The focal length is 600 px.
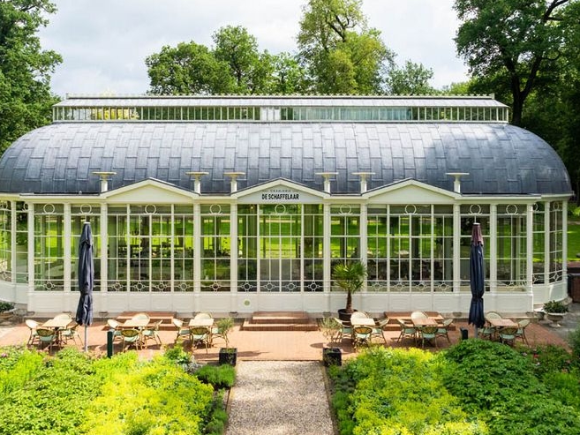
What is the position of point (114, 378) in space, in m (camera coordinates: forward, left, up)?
(14.55, 4.26, -3.91)

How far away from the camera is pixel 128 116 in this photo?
25.9 meters

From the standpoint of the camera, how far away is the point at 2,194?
75.2ft

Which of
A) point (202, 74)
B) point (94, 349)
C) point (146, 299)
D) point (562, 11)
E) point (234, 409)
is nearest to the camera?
point (234, 409)

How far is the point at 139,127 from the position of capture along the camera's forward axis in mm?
24942

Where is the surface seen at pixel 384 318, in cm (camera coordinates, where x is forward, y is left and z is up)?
(2122, -332, -357)

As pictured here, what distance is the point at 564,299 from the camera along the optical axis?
24615 mm

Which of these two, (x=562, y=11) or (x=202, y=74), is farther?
(x=202, y=74)

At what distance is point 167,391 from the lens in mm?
13671

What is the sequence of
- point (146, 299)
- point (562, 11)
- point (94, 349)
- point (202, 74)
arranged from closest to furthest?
point (94, 349), point (146, 299), point (562, 11), point (202, 74)

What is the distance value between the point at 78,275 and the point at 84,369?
6.13m

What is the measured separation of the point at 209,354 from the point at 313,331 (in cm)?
430

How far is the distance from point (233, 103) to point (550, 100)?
3290 cm

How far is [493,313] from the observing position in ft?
66.8

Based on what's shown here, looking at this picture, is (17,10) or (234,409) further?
(17,10)

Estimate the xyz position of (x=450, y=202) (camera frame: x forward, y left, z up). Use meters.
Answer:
(22.30, -5.93, 0.56)

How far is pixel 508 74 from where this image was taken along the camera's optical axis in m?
46.7

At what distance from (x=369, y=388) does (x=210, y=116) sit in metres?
15.4

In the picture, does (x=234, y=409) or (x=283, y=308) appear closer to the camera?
(x=234, y=409)

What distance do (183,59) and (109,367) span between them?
4704 cm

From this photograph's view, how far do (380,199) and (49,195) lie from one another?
1231cm

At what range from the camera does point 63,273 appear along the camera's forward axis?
22.5m

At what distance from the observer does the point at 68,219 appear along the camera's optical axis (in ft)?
73.5
